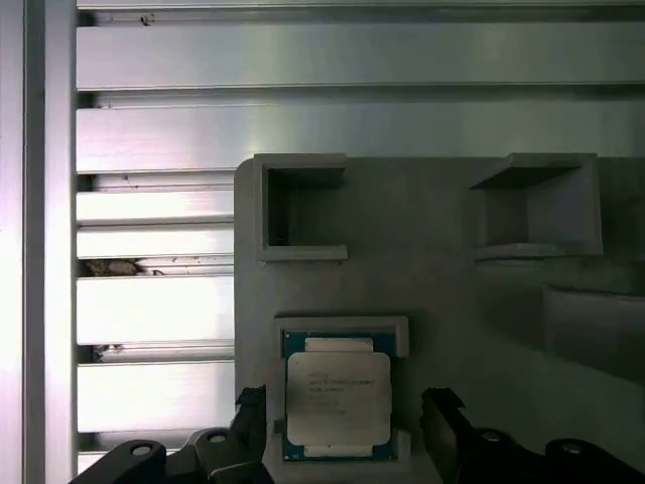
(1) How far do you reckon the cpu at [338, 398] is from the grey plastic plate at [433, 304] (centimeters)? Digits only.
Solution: 6.0
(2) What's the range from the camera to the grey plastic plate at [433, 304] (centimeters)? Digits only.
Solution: 18.1
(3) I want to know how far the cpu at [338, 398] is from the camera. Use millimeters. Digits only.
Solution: 164
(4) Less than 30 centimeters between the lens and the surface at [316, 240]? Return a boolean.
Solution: True
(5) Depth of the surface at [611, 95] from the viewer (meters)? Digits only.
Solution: 0.195
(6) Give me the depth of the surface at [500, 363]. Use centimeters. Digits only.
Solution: 18.1
